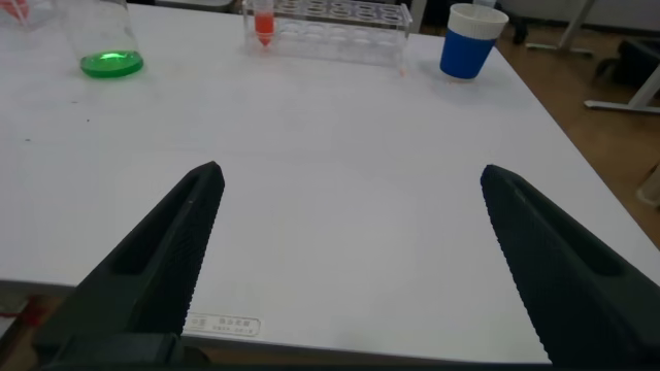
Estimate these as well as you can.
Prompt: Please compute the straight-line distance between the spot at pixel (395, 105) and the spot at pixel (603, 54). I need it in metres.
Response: Roughly 3.355 metres.

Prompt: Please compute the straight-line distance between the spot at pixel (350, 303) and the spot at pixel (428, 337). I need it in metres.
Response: Roughly 0.057 metres.

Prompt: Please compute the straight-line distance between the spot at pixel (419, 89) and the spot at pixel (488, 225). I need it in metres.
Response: Roughly 0.247 metres.

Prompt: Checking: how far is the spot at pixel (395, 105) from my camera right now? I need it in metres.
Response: Roughly 0.437 metres.

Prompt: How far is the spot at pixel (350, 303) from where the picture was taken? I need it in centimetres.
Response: Roughly 23.7 centimetres.

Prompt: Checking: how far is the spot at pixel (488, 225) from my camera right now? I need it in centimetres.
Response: Roughly 30.1 centimetres.

